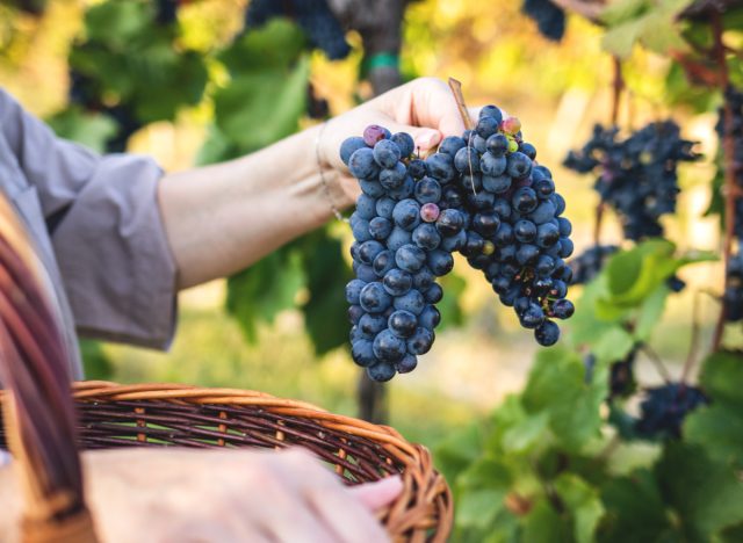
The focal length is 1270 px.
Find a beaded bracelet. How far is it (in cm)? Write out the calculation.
Location: (323, 176)
Opposite edges: (320, 124), (338, 219)
Span in the image = sqrt((338 - 320)^2 + (219 - 124)^2) = 97 px
True span: about 6.0 cm
Distance = focal length * true span / span in the image = 1270 * 6.0 / 97 = 78.6 cm
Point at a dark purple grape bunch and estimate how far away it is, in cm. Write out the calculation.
Location: (445, 222)
Opposite edges: (352, 321), (535, 154)
Span in the image = sqrt((535 - 352)^2 + (321 - 154)^2) = 248 px
True span: about 12.6 cm
Distance = focal length * true span / span in the image = 1270 * 12.6 / 248 = 64.5 cm
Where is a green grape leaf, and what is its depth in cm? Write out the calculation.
Location: (325, 290)
Opposite edges: (320, 231), (329, 349)
Span in the image = sqrt((329 - 320)^2 + (349 - 231)^2) = 118 px
True span: about 12.0 cm
Distance = focal length * true span / span in the image = 1270 * 12.0 / 118 = 129.2 cm
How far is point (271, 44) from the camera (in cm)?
115.8
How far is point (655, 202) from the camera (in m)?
0.943
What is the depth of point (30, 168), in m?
0.901
